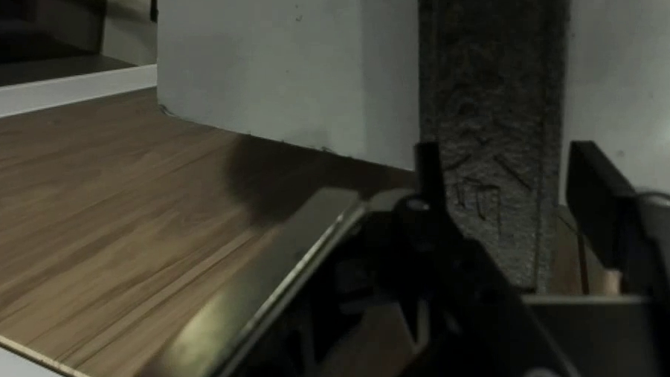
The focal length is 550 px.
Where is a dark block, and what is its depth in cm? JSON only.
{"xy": [492, 70], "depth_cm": 17.7}
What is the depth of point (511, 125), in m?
0.178
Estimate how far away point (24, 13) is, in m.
1.221
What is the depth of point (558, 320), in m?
0.090
